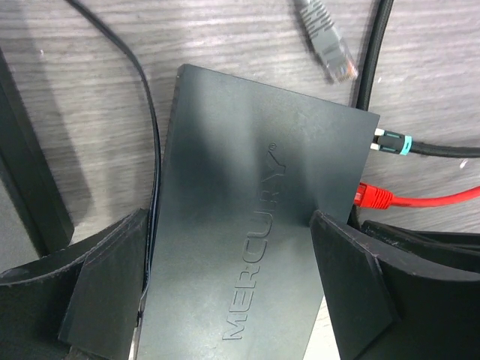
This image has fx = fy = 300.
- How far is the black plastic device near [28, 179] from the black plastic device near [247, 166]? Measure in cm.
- 9.1 centimeters
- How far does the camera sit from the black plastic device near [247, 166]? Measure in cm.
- 13.5 centimeters
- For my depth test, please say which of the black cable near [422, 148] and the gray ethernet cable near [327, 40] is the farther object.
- the black cable
